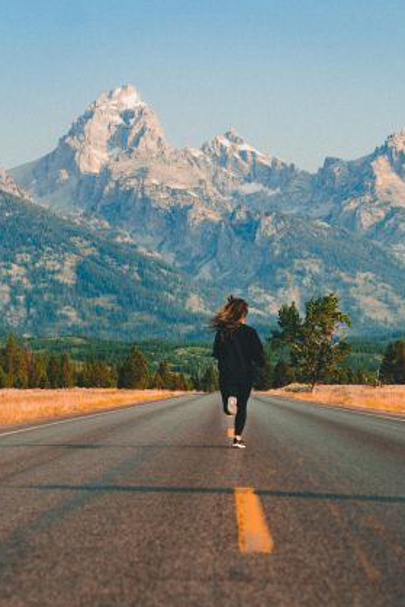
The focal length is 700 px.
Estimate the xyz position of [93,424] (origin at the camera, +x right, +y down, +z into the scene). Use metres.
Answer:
(-2.97, 3.33, 19.14)

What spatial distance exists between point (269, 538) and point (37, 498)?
2.70 meters

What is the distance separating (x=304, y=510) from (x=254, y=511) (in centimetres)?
48

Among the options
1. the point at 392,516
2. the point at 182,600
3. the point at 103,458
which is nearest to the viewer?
the point at 182,600

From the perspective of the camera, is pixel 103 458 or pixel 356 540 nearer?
pixel 356 540

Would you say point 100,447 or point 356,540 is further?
point 100,447

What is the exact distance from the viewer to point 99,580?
408 centimetres

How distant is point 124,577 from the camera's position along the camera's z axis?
4131 mm

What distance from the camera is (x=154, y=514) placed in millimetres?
6124

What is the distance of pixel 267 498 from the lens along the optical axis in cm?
700

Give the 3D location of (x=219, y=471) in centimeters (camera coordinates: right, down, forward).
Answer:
(23, 219, 909)

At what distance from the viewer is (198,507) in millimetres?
6505

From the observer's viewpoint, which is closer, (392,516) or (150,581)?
(150,581)

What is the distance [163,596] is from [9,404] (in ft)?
89.7

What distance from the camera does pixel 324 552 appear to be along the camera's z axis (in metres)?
4.81

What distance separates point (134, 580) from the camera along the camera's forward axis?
13.3 ft

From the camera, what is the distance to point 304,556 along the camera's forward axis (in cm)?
469

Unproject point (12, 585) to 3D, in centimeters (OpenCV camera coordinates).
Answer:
(-107, 159, 394)

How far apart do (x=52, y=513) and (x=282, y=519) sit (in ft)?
6.57

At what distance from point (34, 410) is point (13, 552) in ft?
72.5

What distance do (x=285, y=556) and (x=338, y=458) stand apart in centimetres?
627

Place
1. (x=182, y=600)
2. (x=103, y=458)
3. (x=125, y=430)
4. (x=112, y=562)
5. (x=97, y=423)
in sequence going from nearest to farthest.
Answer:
(x=182, y=600), (x=112, y=562), (x=103, y=458), (x=125, y=430), (x=97, y=423)

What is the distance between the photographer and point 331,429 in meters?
17.5
